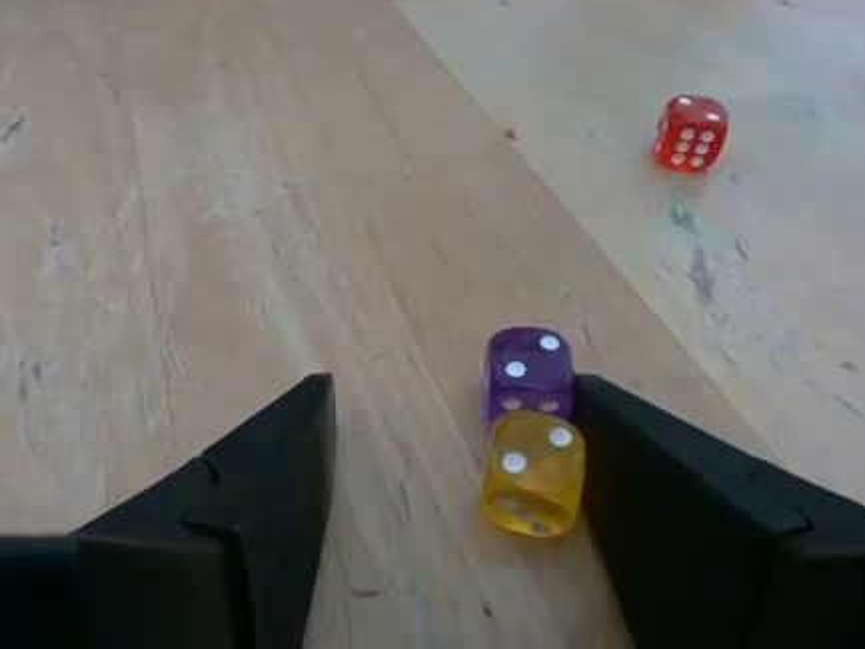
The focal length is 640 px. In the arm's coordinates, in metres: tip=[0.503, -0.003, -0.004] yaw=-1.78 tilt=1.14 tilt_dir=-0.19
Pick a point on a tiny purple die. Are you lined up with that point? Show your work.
Tiny purple die: pixel (530, 370)
Going straight down, the gripper lands at: (448, 408)
Offset right in the image ≈ 0.013 m
Offset up in the image ≈ -0.001 m
Image right, in the arm's axes = (cos(yaw), sin(yaw)) = (cos(-1.78), sin(-1.78)) = (-0.208, -0.978)
Image up, in the arm's axes = (-sin(yaw), cos(yaw)) = (0.978, -0.208)
Move = offset right · image right + offset up · image up = 0.013 · (-0.208, -0.978) + (-0.001) · (0.978, -0.208) = (-0.004, -0.013) m
Goal = tip + move = (0.503, -0.003) + (-0.004, -0.013) = (0.499, -0.016) m
Length of the move = √((-0.004)² + (-0.013)²) = 0.014 m
Lined up (within 0.02 m)? 0.014 < 0.02, so yes
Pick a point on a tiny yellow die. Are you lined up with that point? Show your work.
Tiny yellow die: pixel (536, 474)
Going straight down, the gripper lands at: (448, 408)
Offset right in the image ≈ 0.011 m
Offset up in the image ≈ -0.019 m
Image right, in the arm's axes = (cos(yaw), sin(yaw)) = (cos(-1.78), sin(-1.78)) = (-0.208, -0.978)
Image up, in the arm's axes = (-sin(yaw), cos(yaw)) = (0.978, -0.208)
Move = offset right · image right + offset up · image up = 0.011 · (-0.208, -0.978) + (-0.019) · (0.978, -0.208) = (-0.021, -0.007) m
Goal = tip + move = (0.503, -0.003) + (-0.021, -0.007) = (0.482, -0.010) m
Length of the move = √((-0.021)² + (-0.007)²) = 0.022 m
Lined up (within 0.02 m)? 0.022 ≥ 0.02, so no
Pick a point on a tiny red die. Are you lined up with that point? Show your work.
Tiny red die: pixel (690, 134)
Going straight down, the gripper lands at: (448, 408)
Offset right in the image ≈ 0.061 m
Offset up in the image ≈ 0.068 m
Image right, in the arm's axes = (cos(yaw), sin(yaw)) = (cos(-1.78), sin(-1.78)) = (-0.208, -0.978)
Image up, in the arm's axes = (-sin(yaw), cos(yaw)) = (0.978, -0.208)
Move = offset right · image right + offset up · image up = 0.061 · (-0.208, -0.978) + 0.068 · (0.978, -0.208) = (0.054, -0.074) m
Goal = tip + move = (0.503, -0.003) + (0.054, -0.074) = (0.557, -0.077) m
Length of the move = √(0.054² + (-0.074)²) = 0.092 m
Lined up (within 0.02 m)? 0.092 ≥ 0.02, so no
